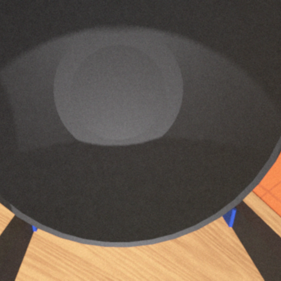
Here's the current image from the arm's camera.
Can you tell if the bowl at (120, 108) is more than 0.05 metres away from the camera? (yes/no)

yes

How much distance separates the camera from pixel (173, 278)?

approximately 0.174 metres

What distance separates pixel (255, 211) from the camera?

approximately 0.154 metres

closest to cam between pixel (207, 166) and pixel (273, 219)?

pixel (207, 166)

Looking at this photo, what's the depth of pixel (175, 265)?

approximately 0.169 metres

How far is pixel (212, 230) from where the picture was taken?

approximately 0.157 metres

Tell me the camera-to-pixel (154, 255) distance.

approximately 0.163 metres

